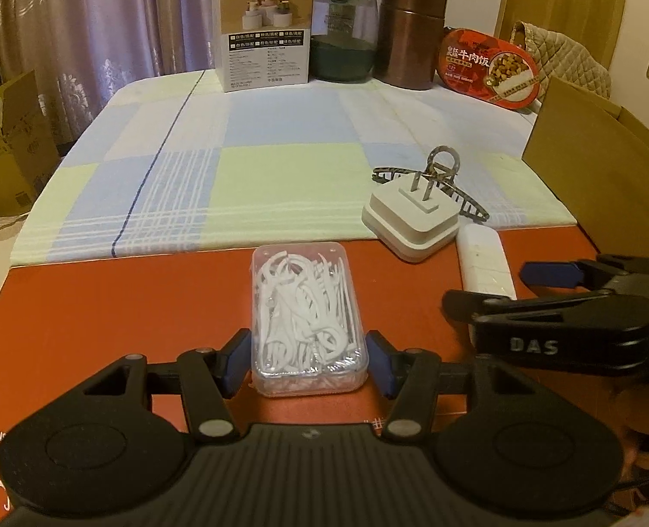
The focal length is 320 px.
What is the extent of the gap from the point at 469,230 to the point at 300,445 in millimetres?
219

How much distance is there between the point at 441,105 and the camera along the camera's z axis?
43.4cm

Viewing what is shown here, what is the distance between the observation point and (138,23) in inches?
33.87

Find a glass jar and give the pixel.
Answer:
(343,36)

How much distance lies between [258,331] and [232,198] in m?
0.14

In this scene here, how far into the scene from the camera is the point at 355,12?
0.37m

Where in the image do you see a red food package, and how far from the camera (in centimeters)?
(491, 71), 44.8 centimeters

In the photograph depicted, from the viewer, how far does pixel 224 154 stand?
0.30m

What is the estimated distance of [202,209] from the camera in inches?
9.64

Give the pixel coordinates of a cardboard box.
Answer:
(599, 165)

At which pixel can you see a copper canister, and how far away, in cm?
[410, 36], 40.4 cm

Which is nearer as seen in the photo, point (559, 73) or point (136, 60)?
point (559, 73)

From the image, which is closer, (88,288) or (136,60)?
(88,288)

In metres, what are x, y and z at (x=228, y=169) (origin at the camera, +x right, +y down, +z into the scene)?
(-0.089, -0.087, 0.282)

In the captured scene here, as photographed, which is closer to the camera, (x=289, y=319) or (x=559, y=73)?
(x=289, y=319)

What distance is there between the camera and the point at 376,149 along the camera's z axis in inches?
12.65

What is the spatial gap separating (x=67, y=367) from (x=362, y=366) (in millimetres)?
180

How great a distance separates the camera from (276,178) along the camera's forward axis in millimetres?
276

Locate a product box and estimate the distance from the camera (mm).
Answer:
(263, 36), 359 mm

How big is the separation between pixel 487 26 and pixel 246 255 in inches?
28.63

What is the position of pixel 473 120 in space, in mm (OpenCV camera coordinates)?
(226, -213, 414)

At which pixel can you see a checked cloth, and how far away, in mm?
[233,165], 286 mm

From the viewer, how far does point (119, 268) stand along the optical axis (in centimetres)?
20.2
